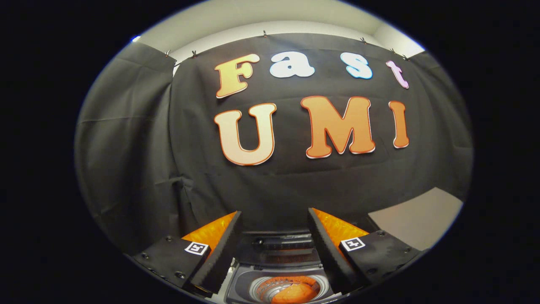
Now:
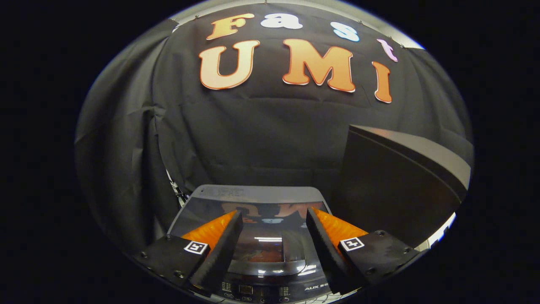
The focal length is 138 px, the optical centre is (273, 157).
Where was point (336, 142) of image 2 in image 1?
[358, 201]
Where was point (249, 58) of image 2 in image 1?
[269, 130]
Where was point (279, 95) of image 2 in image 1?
[304, 170]
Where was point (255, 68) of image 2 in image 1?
[277, 142]
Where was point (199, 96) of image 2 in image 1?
[225, 168]
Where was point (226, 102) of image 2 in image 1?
[254, 178]
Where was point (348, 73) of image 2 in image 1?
[368, 130]
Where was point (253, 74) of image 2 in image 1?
[276, 148]
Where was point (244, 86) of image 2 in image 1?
[269, 163]
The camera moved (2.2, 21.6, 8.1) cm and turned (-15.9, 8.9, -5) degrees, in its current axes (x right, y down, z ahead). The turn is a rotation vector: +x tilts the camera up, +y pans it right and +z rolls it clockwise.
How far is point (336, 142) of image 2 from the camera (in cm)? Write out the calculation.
In image 1: (358, 201)
Lens distortion: too large to triangulate
Estimated depth ≈ 68.3 cm
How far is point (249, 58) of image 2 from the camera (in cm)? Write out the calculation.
In image 1: (269, 130)
Lens distortion: too large to triangulate
Estimated depth ≈ 48.7 cm
